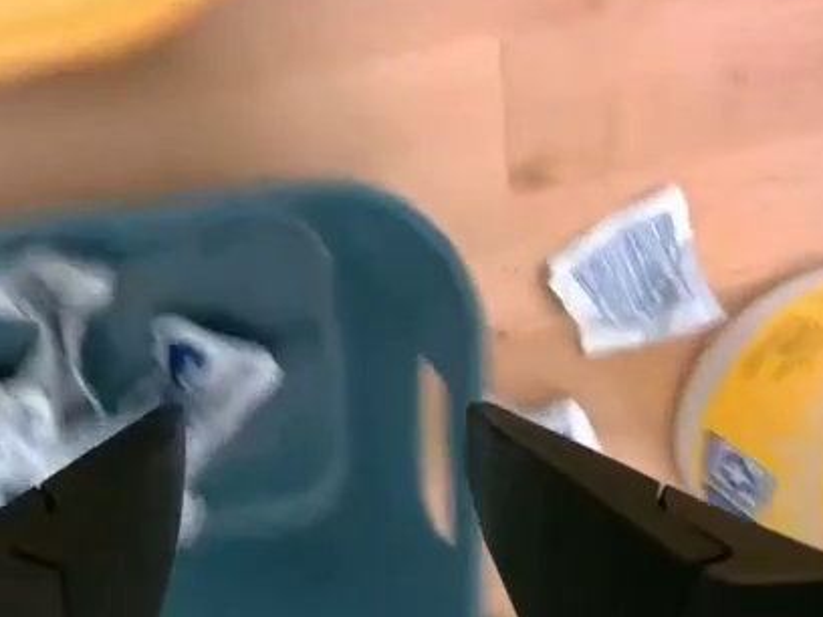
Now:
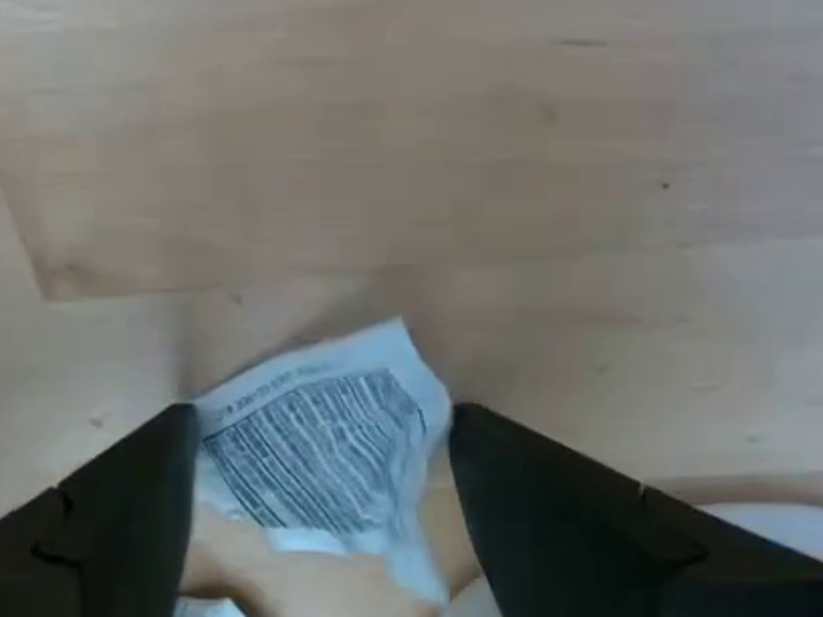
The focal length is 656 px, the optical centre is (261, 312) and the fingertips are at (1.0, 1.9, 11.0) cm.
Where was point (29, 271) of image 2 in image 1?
[507, 175]
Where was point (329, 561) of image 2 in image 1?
[617, 358]
